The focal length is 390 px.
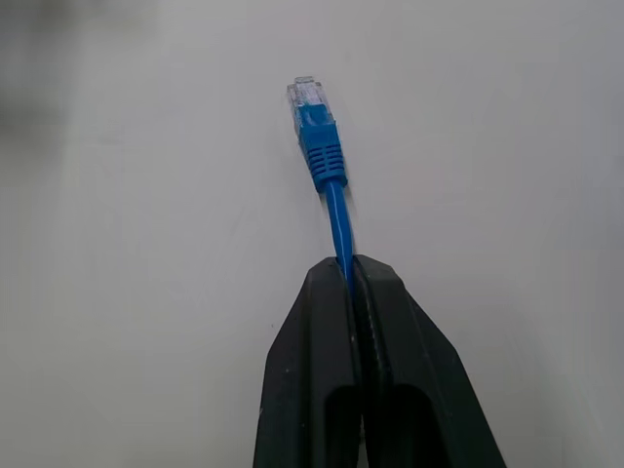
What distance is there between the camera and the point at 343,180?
0.11 metres

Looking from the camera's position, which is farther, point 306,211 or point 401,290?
point 306,211

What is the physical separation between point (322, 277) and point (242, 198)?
4.7cm

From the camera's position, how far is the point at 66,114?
13.2 cm

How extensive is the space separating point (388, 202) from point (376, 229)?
0.034 ft

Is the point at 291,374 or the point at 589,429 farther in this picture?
the point at 589,429

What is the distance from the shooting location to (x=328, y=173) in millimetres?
107

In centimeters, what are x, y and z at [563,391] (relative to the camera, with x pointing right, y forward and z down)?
(6.2, 9.2, 3.8)

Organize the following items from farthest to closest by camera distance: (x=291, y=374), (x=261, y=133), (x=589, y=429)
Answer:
(x=261, y=133), (x=589, y=429), (x=291, y=374)

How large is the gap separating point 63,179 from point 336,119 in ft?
0.29

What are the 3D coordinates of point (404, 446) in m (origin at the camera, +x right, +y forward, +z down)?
(0.016, 0.062, 0.034)

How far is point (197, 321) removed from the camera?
99 millimetres

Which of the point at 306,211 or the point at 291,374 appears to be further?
the point at 306,211

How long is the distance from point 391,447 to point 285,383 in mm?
21

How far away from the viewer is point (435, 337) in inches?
2.73

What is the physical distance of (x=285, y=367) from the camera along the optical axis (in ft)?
0.21

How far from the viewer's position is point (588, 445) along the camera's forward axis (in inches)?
3.48

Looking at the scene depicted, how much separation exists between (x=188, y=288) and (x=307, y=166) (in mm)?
49

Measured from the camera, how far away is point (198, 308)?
101mm

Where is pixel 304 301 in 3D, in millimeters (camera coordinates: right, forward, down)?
(0, 77, 13)

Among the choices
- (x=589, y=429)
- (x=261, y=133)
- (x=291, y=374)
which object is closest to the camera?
(x=291, y=374)

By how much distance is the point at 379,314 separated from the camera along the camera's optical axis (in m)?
0.07

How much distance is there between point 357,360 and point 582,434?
0.220 ft
